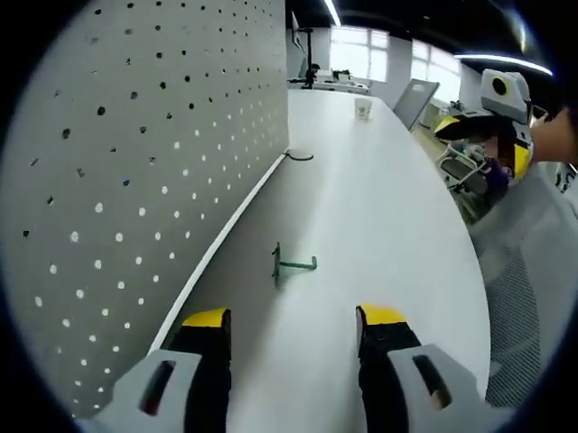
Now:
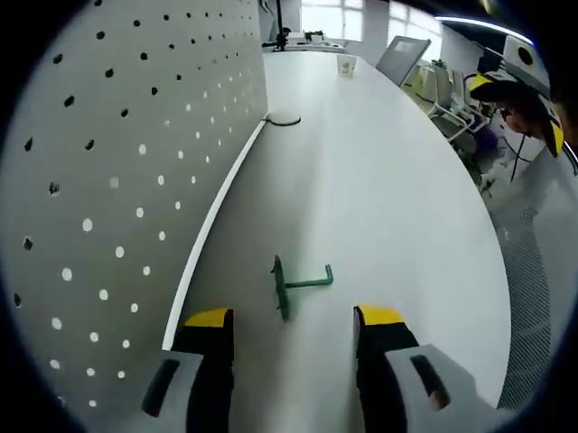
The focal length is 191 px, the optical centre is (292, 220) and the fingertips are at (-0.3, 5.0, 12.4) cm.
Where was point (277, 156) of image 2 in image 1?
[291, 184]
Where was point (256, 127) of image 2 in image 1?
[276, 159]
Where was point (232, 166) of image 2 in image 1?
[248, 194]
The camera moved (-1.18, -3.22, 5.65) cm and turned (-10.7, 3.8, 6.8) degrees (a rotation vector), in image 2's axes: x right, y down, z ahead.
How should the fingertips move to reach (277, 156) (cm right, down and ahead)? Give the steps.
Match in image 1: (291, 184)
Lens distortion: too large to triangulate
Depth by eye ≈ 22.4 cm
Right of the camera ≈ -1.8 cm
Down from the camera ≈ -7.8 cm
Offset = (right, down, depth) − fingertips = (-1.8, -7.8, 22.4) − (-0.3, 5.0, 12.4) = (-1.5, -12.8, 10.0) cm
Is that point where the fingertips would close? no
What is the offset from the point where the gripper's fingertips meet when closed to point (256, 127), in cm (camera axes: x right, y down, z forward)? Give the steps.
Match in image 1: (276, 159)
Lens distortion: small
Without the rotation = (276, 159) rotated by (10.7, -3.8, -6.8) degrees = (251, 119)
Disparity in y = 119 − 127 = -8 px, too small to triangulate
Depth by eye ≈ 24.9 cm
Right of the camera ≈ -5.2 cm
Down from the camera ≈ -13.4 cm
Offset = (right, down, depth) − fingertips = (-5.2, -13.4, 24.9) − (-0.3, 5.0, 12.4) = (-4.9, -18.4, 12.5) cm
Is that point where the fingertips would close? no
